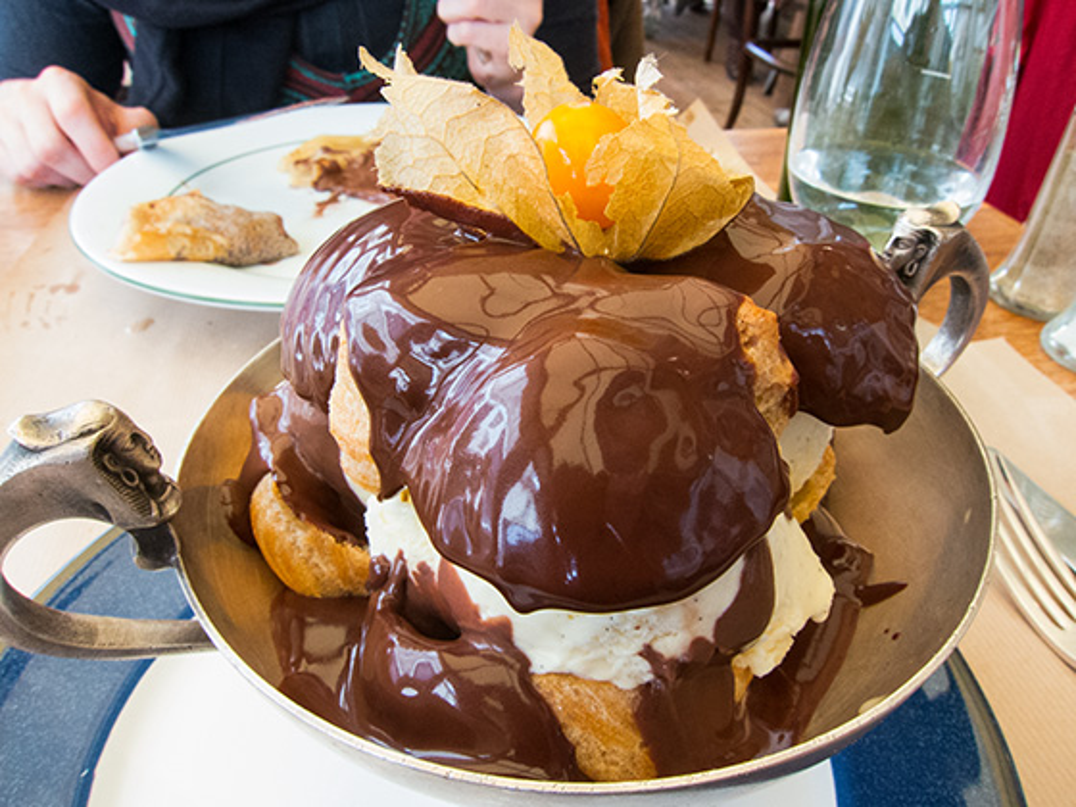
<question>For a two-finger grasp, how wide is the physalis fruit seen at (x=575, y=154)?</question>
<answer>0.7 inches.</answer>
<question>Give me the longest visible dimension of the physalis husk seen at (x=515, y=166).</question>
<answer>2.7 inches.</answer>
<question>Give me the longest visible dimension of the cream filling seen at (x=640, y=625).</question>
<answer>3.1 inches.</answer>
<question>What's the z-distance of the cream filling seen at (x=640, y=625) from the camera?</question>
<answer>7.3 inches.</answer>
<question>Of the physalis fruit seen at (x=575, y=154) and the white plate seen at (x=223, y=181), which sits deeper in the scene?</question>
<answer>The white plate.</answer>
